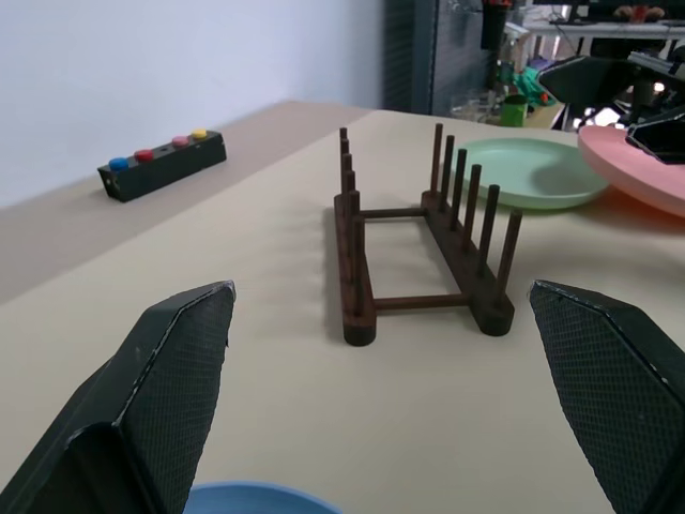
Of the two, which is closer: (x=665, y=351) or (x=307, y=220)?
(x=665, y=351)

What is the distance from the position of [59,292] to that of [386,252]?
304 mm

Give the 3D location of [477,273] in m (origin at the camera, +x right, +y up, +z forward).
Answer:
(0.112, -0.011, 0.345)

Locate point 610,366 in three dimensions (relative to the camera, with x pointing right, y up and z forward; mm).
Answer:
(47, -19, 73)

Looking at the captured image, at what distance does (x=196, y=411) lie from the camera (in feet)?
0.254

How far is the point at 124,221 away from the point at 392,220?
1.031ft

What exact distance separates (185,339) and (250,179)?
21.12 inches

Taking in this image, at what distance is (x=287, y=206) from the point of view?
0.509 metres

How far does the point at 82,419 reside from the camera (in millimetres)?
56

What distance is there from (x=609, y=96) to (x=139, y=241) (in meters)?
0.450

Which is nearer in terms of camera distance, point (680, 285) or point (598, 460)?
point (598, 460)

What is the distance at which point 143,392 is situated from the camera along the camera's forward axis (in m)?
0.061

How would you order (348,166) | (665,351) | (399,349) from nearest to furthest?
(665,351) < (399,349) < (348,166)

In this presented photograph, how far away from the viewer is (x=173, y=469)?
6.9 cm

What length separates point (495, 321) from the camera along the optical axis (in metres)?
0.298

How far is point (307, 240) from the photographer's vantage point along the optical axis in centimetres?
43.6

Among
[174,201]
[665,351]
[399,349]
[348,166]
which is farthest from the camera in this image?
[174,201]

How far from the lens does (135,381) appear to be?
0.199 feet

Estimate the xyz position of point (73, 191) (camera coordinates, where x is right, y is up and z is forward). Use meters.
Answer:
(-0.373, 0.096, 0.584)

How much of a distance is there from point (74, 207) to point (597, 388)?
61.9cm

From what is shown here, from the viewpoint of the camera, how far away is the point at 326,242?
431mm
